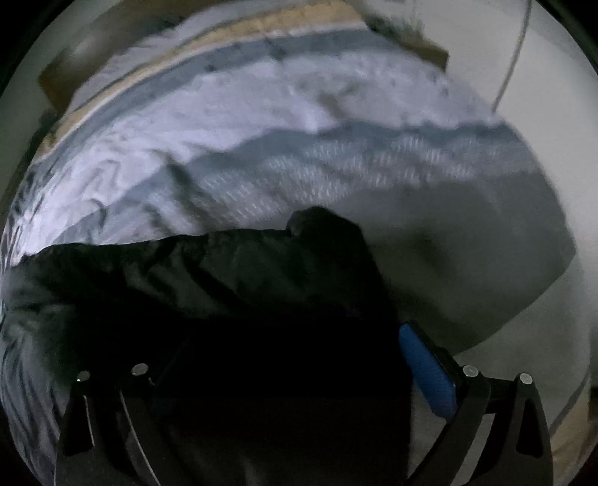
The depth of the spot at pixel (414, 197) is 8.1 inches.
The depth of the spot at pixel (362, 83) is 12.2 inches.
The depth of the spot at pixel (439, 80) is 12.8 inches.
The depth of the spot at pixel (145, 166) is 10.2 inches.
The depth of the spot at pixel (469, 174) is 8.6 inches.
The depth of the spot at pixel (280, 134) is 9.8 inches.
